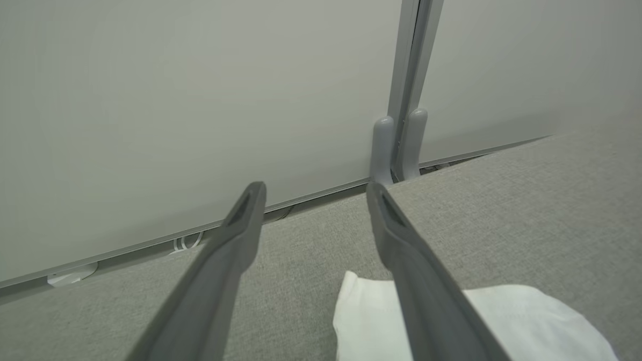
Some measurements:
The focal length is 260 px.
(1) How far is the spot at pixel (x=503, y=251) from me, looking through this camera (mm)? No need to be exact. Number only.
Solution: 168
(2) Is the grey post at (x=400, y=142) less than 210 mm from the camera? Return a boolean.
Solution: False
(3) Need depth of the spot at pixel (x=215, y=75) from the camera. Measure in mm. No need to be exact. Number only.
Solution: 345
